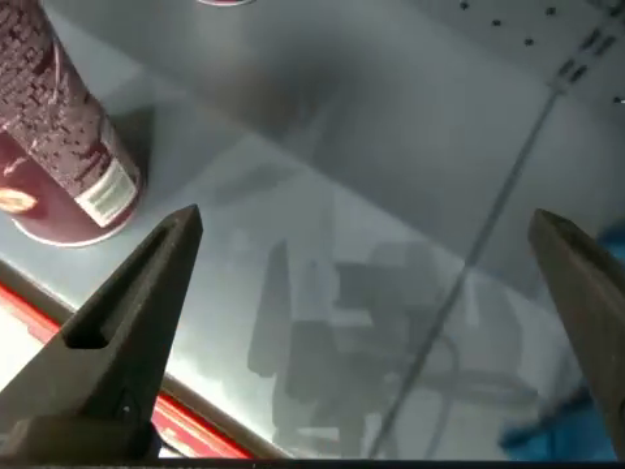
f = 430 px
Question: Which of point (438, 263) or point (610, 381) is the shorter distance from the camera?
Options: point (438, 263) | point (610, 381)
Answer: point (610, 381)

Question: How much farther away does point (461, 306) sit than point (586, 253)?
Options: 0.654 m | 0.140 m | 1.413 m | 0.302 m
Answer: 0.140 m

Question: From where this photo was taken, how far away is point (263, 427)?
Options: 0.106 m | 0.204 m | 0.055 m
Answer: 0.204 m

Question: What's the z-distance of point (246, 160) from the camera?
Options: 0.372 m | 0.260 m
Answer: 0.260 m

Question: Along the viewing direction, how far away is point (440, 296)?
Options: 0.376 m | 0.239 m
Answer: 0.239 m

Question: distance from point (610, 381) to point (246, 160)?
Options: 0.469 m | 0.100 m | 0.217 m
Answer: 0.217 m

